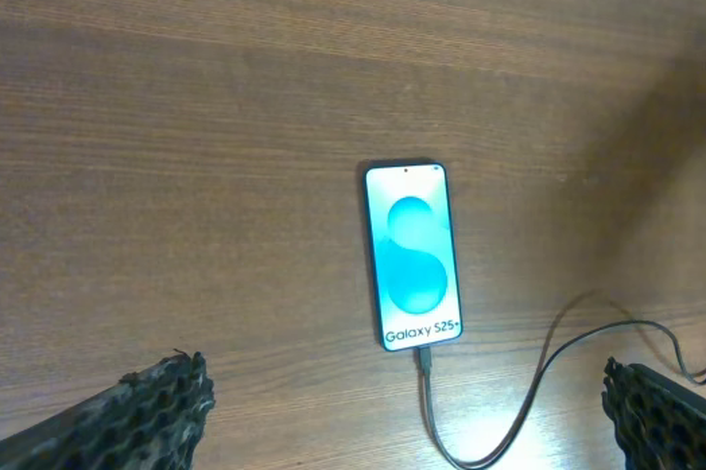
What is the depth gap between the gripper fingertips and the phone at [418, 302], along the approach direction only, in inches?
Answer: ~9.6 inches
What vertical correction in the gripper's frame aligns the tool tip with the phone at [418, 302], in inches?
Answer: down by 6.1 inches
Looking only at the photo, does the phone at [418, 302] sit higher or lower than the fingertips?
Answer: higher
